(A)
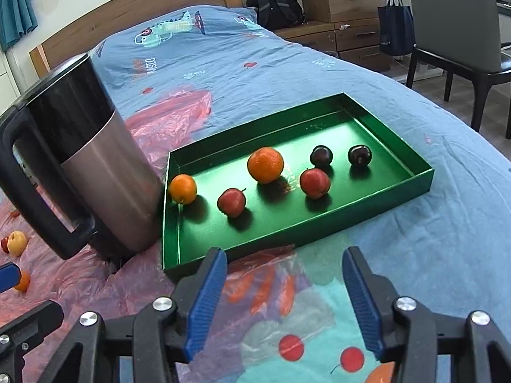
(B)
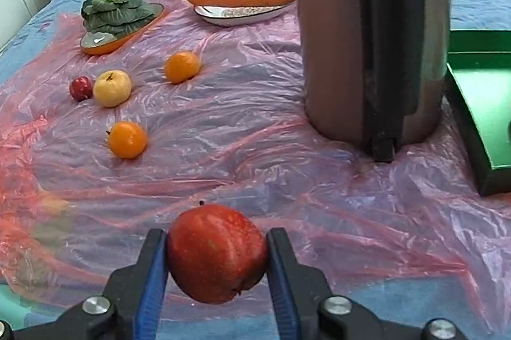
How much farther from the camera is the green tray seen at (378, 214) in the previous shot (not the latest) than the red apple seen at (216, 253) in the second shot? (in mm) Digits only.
160
